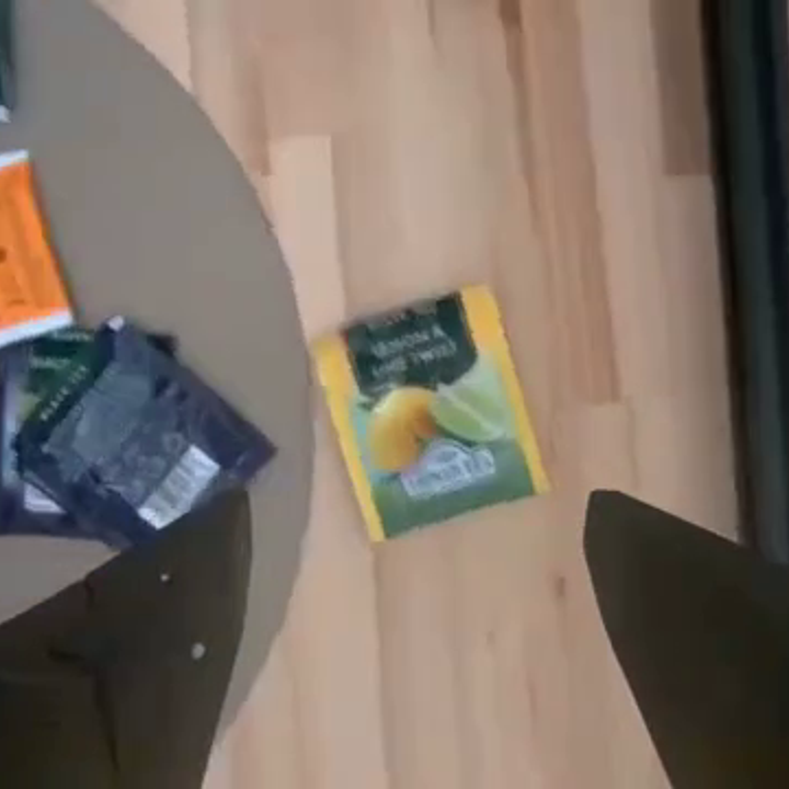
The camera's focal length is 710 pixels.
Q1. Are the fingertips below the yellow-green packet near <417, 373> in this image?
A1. yes

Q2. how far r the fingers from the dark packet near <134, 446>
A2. 16.4 cm

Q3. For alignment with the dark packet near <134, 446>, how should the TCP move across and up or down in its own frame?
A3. left 8.9 cm / down 4.6 cm

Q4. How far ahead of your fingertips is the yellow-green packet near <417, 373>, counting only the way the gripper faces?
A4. 13.9 cm

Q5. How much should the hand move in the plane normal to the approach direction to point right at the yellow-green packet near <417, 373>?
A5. right 0.9 cm / down 2.3 cm

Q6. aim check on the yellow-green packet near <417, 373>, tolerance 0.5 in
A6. no

